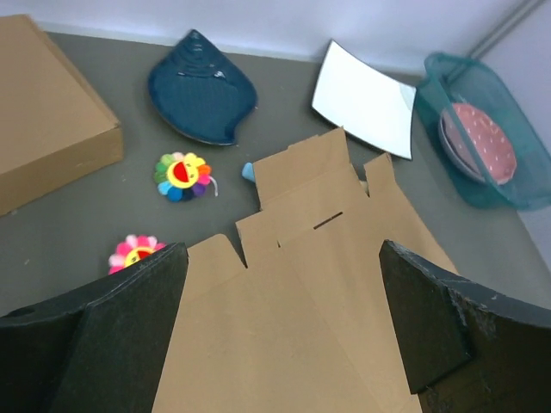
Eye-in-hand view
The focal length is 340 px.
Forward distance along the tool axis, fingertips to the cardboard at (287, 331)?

3 in along the approach axis.

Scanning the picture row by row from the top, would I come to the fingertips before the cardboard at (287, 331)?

Yes.

